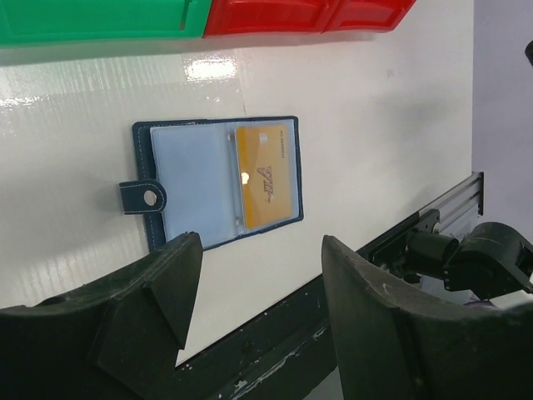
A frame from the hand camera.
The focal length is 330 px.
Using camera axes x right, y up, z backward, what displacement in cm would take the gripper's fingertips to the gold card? (-0.1, 6.3, -13.5)
